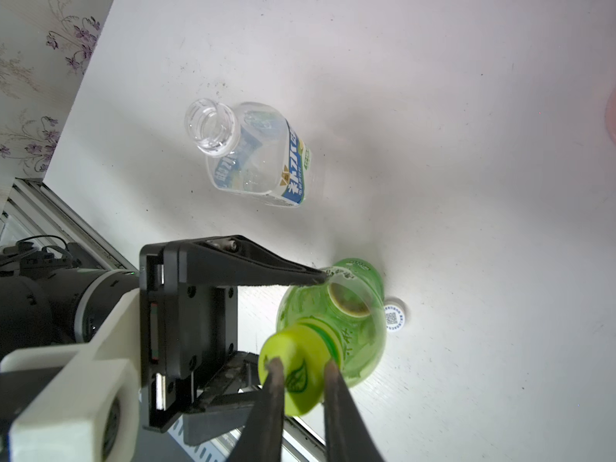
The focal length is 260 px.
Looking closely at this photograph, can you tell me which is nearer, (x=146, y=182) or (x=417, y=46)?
(x=417, y=46)

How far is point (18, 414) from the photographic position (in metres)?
0.069

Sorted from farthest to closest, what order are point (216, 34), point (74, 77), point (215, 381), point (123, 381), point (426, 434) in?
1. point (74, 77)
2. point (216, 34)
3. point (426, 434)
4. point (215, 381)
5. point (123, 381)

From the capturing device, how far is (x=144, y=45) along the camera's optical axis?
42.3cm

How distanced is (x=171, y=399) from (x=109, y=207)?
1.330 feet

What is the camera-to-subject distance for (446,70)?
0.975ft

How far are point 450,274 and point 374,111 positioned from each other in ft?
0.646

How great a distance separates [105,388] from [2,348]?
9.9cm

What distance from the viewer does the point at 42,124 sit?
505 millimetres

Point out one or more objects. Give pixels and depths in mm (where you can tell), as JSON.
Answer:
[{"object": "white cap", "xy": [393, 318], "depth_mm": 297}, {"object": "clear labelled bottle", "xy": [258, 155]}, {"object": "yellow-green cap", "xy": [294, 371], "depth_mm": 96}]

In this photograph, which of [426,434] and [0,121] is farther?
[0,121]

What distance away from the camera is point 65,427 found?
0.066m

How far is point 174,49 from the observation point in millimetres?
406

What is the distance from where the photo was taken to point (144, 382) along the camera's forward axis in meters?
0.140

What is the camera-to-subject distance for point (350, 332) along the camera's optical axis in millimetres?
141

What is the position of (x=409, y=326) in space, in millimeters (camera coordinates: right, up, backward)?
(114, -101, -299)

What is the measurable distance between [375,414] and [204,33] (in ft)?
1.789

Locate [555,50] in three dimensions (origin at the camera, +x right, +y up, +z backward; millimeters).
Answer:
(251, 171, -271)
